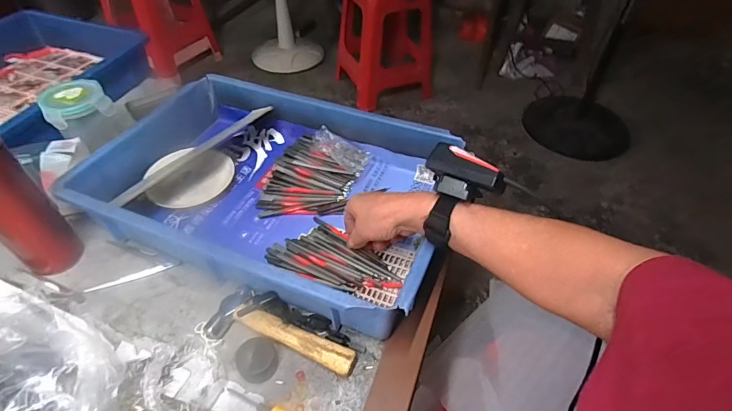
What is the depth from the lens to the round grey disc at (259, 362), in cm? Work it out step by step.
Edges: (258, 336), (258, 383)
True size across the view: about 4.7 cm
Apparent size = 383 - 336 = 47 px
Focal length: about 410 px
Distance = focal length * true size / apparent size = 410 * 4.7 / 47 = 41.0 cm
